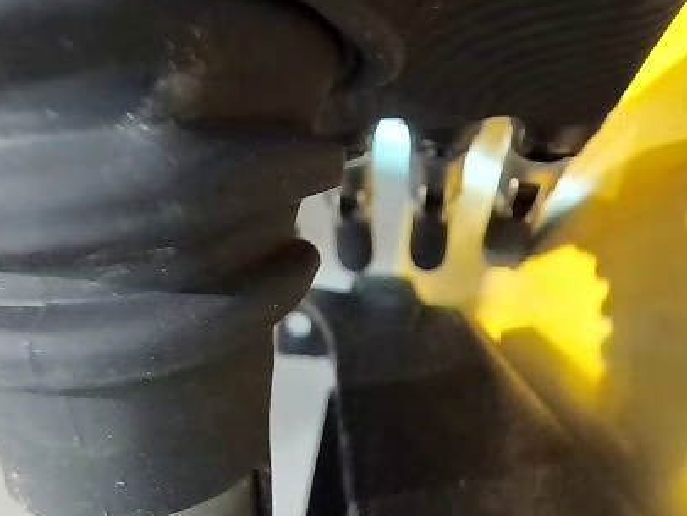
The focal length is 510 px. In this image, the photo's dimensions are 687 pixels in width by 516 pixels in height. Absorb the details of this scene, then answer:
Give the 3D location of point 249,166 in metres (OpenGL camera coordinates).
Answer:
(-0.009, 0.008, -0.050)

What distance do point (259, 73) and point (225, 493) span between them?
51mm

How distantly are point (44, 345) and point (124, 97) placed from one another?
2.4cm

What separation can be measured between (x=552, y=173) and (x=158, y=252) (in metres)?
0.097

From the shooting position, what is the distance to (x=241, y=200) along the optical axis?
0.051 m

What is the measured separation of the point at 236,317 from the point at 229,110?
20 mm

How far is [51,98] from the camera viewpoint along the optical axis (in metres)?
0.043

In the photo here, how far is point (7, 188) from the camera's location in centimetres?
4.5

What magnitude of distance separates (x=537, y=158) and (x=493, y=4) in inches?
2.06

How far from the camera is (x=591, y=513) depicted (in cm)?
8.8

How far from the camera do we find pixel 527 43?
2.89 inches

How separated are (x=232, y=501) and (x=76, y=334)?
3.3 cm

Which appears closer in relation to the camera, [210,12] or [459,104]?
[210,12]

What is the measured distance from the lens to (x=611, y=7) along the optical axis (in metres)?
0.069

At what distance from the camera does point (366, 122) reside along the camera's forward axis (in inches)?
3.50

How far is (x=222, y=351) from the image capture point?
0.055 meters

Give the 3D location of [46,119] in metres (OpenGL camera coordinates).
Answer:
(-0.024, 0.011, -0.044)

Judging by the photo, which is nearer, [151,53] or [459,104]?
[151,53]

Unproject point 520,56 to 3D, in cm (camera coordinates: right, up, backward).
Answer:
(2.5, 2.8, -7.6)

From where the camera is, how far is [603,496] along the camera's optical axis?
9.2 centimetres
